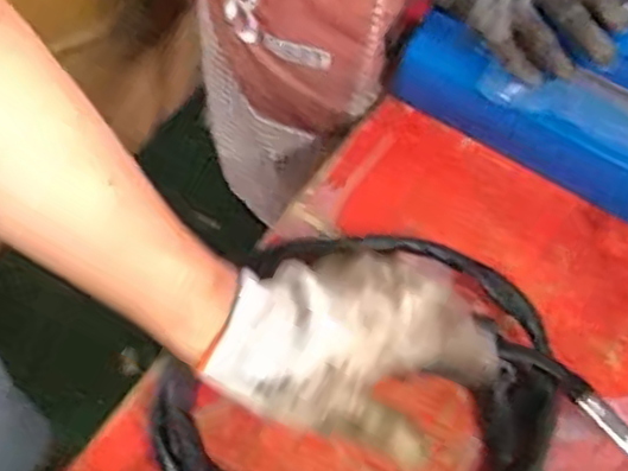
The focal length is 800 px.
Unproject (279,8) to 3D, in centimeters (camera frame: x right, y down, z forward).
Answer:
(-2.7, -18.1, 65.7)

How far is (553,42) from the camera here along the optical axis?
571mm

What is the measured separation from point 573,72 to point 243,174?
39.9 cm

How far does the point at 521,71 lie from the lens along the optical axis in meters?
0.59

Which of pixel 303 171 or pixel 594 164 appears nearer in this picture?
pixel 594 164

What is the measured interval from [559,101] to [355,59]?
171 millimetres

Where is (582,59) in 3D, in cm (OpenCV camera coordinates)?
(19.1, -12.5, 57.2)

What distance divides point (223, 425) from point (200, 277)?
0.19m

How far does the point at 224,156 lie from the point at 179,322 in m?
0.47

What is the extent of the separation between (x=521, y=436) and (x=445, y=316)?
5.66 inches

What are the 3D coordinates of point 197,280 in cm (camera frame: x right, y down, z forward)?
(-6.1, 2.4, 42.3)

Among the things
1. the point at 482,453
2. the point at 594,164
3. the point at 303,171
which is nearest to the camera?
the point at 482,453

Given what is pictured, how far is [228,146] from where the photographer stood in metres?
0.86

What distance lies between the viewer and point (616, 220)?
64.6 cm

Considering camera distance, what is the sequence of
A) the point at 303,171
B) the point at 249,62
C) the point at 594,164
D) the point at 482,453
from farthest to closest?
the point at 303,171 → the point at 249,62 → the point at 594,164 → the point at 482,453

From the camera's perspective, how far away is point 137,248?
1.380 feet

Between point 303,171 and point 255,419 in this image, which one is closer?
point 255,419

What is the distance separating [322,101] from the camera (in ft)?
2.30

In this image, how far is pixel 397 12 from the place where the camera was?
2.082 ft

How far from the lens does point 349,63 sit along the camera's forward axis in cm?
66.9

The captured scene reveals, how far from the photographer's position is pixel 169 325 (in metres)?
0.43

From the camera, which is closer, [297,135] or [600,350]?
[600,350]

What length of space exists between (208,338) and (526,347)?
0.25 m
